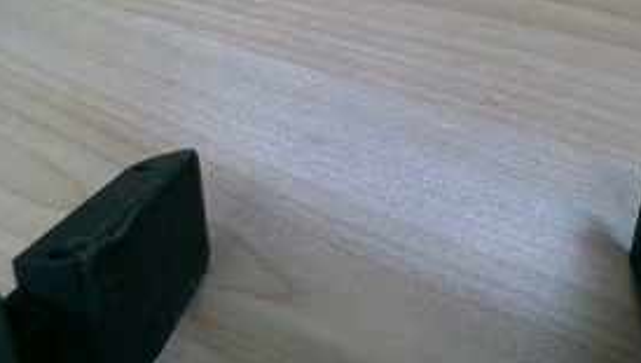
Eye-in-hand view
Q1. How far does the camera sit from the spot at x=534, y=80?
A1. 114 mm

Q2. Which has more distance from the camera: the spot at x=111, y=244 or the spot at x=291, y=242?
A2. The spot at x=291, y=242

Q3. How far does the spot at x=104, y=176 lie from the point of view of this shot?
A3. 115 mm

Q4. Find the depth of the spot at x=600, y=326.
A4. 91 mm

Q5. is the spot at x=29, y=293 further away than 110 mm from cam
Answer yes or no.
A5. No

